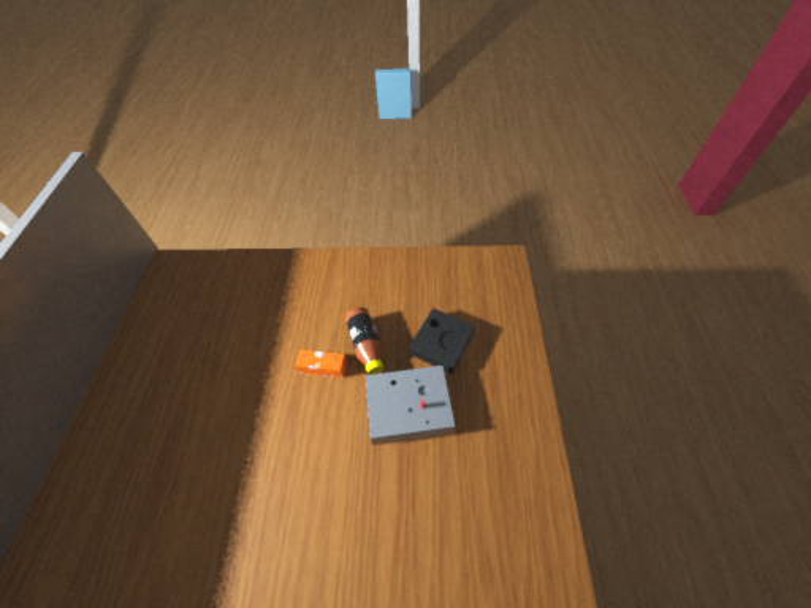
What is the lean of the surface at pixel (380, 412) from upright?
90°

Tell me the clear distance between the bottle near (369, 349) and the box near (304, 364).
2 cm

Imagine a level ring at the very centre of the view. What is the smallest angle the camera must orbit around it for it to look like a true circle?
35°

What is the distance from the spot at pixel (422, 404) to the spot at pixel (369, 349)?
15 cm

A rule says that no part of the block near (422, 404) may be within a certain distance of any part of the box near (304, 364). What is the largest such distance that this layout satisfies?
5 cm

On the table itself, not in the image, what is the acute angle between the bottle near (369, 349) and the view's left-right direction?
71°

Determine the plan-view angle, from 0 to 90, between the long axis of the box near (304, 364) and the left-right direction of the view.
7°

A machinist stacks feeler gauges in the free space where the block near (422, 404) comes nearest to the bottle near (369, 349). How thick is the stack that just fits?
1 cm

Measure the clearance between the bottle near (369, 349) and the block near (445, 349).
5 cm

